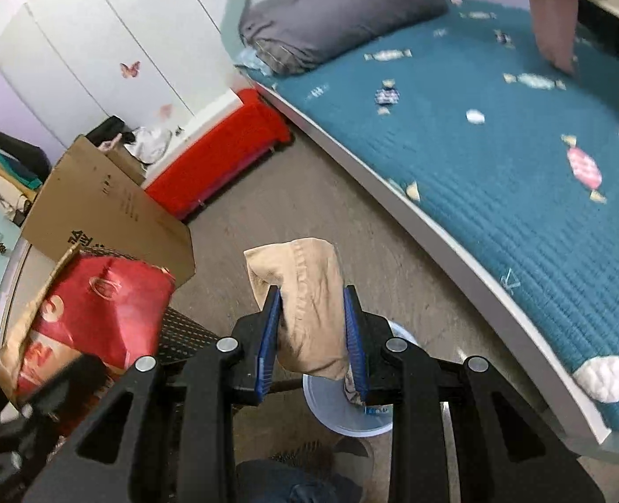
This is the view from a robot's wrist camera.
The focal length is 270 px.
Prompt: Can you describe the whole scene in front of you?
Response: I'm looking down into a bedroom, holding a folded beige cloth in my gripper above a whitish round container on the floor. A bed with a teal, candy-patterned cover is on the right, with a grey pillow at its far end. On the left are a brown cardboard box, a red package and a bright red item by the white wall panels.

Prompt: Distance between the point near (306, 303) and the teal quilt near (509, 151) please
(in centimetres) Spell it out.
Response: Forty-nine centimetres

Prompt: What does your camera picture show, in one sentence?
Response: It shows my black and blue gripper holding a beige cloth beside a bed with a teal cover, with a cardboard box and other belongings on the left.

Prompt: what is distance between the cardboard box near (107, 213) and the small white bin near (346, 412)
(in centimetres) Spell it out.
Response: One hundred ten centimetres

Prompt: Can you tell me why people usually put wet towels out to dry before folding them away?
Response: Towels stored damp can start to smell musty and grow mildew.

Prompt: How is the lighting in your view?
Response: Indoor and fairly even

